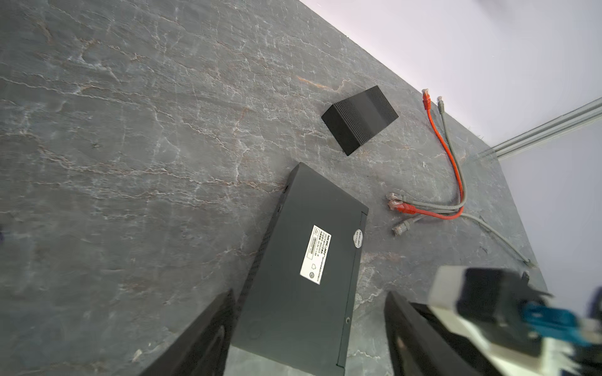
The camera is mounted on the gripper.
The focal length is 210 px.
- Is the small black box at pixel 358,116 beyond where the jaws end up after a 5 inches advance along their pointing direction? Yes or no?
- Yes.
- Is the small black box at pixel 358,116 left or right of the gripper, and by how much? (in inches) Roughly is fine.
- 3 inches to the right.
